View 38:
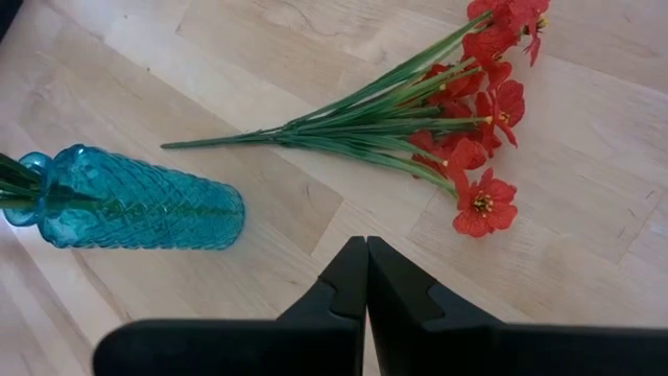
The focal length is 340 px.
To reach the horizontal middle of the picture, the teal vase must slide right.
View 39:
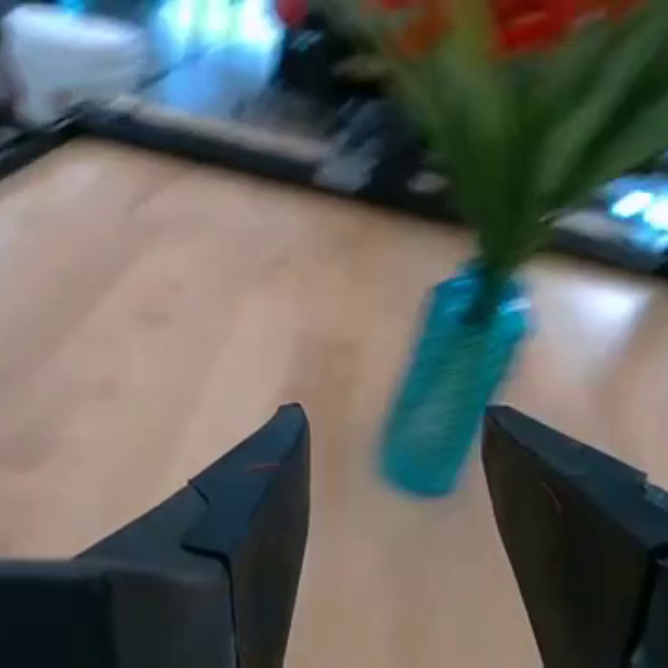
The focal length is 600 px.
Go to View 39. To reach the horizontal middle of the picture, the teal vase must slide left.
